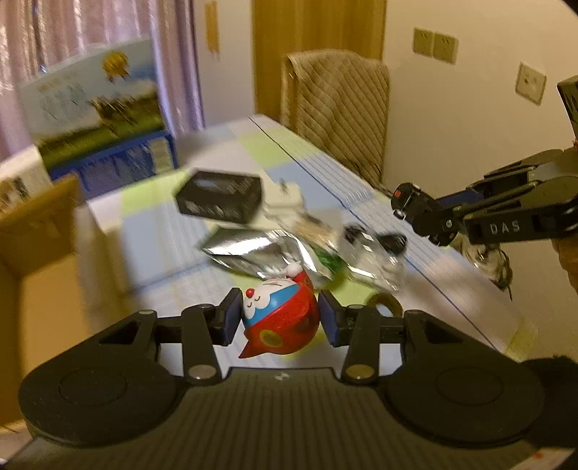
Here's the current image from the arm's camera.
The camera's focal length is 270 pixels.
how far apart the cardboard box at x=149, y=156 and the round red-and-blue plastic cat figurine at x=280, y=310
476 millimeters

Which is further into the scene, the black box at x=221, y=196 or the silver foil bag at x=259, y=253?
the black box

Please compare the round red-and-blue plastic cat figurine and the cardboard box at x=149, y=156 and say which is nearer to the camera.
the round red-and-blue plastic cat figurine

